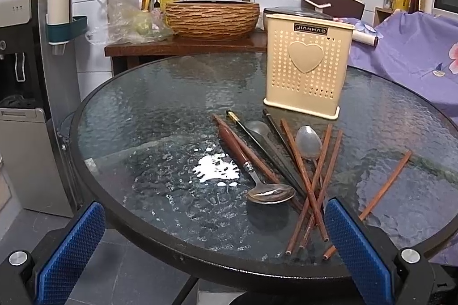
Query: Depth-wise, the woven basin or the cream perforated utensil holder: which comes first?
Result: the cream perforated utensil holder
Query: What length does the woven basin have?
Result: roughly 0.359 m
